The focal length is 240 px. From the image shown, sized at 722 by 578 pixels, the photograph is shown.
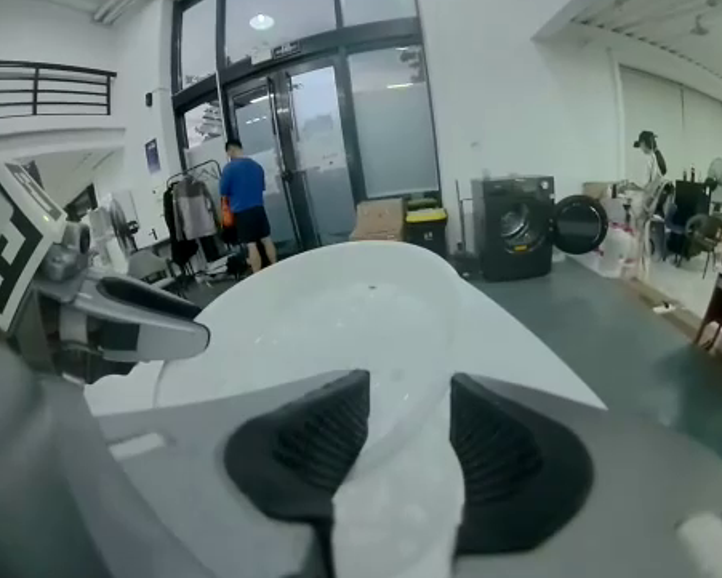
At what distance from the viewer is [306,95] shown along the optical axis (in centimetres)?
227.9

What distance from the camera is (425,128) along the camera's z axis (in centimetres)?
224.6

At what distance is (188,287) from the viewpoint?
3192 millimetres

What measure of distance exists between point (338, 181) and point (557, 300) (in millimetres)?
2552

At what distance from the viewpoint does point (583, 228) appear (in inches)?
49.28

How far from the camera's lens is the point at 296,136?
252.6cm

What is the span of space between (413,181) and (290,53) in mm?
2120

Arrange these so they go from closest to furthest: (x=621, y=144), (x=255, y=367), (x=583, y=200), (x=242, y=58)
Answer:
(x=255, y=367) → (x=583, y=200) → (x=621, y=144) → (x=242, y=58)

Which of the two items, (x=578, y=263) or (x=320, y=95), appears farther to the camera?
(x=320, y=95)

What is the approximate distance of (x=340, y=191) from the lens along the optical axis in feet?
9.039

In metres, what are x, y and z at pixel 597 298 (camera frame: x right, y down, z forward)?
(1.720, 0.132, 1.267)

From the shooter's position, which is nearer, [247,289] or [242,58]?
[247,289]

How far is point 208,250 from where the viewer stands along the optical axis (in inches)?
137.93

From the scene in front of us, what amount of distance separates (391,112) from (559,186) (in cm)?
207.9

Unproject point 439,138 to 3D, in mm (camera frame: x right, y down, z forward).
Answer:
(746, -1513, 2041)

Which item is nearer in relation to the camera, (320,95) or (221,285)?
(320,95)

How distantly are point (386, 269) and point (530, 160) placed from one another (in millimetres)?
2751

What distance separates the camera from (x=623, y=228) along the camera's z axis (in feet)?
4.284

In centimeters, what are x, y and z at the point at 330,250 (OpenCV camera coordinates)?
(-2.5, -3.1, 19.8)

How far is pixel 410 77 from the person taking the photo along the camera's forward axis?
199.9cm

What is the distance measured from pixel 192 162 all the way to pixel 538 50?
4.507 metres

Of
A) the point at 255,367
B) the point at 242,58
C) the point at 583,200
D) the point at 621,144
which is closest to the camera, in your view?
the point at 255,367

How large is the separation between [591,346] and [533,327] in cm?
37.3
